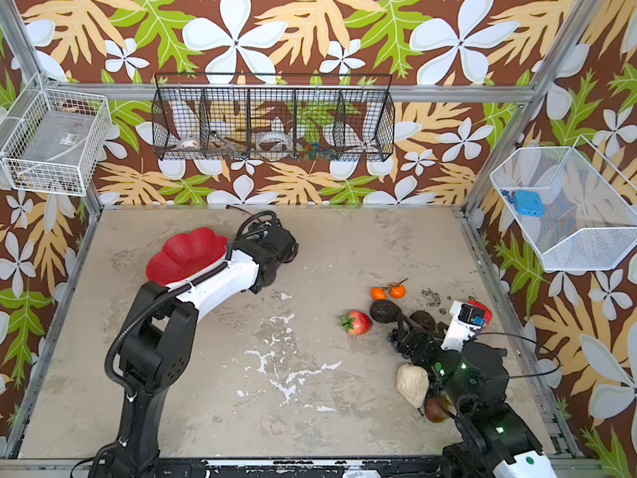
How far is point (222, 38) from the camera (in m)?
0.86
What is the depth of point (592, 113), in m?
0.80
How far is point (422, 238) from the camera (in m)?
1.17
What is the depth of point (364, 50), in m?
0.88
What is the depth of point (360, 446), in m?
0.81
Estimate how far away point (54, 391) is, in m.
0.87
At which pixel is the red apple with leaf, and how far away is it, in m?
(355, 323), 0.931 m
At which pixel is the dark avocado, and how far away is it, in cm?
(384, 311), 94.3 cm
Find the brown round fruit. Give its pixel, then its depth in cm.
(436, 412), 80.4 cm
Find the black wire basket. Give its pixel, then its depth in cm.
(308, 118), 99.3 cm
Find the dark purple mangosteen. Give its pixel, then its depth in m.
(423, 318), 0.932 m
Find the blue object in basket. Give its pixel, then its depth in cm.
(528, 203), 87.2 cm
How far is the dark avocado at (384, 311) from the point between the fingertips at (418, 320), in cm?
14.2
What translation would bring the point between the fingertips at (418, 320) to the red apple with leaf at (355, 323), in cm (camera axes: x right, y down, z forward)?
-9.9, 3.0, 12.7
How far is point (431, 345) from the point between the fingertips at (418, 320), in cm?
11.2
